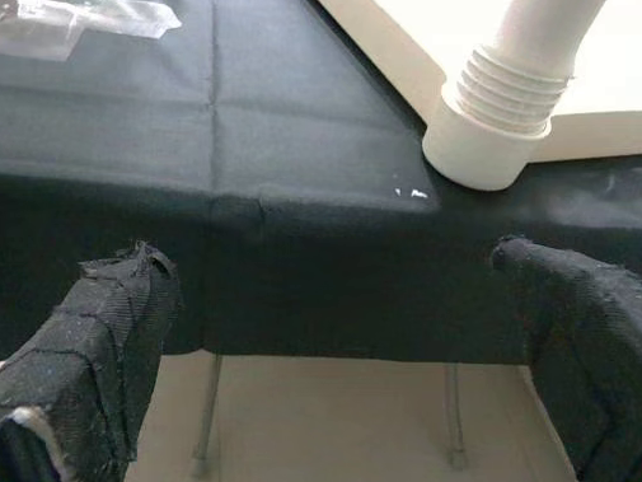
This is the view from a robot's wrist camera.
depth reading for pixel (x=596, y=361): 7.6 cm.
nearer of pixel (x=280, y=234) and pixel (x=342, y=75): Pixel (x=280, y=234).
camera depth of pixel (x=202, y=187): 20.3 cm.
